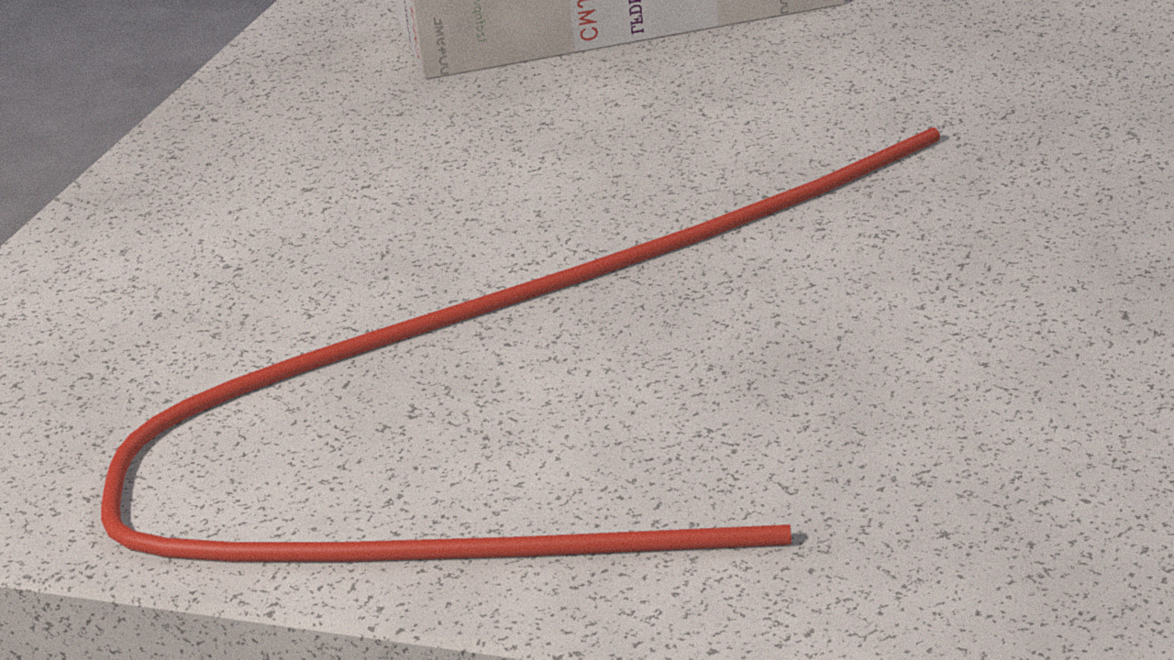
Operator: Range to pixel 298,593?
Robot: Roughly 57.8 centimetres.
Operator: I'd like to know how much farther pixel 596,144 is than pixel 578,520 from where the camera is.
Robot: Roughly 19.0 centimetres.
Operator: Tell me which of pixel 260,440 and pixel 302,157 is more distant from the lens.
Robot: Pixel 302,157.
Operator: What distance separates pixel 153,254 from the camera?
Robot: Roughly 74.5 centimetres.
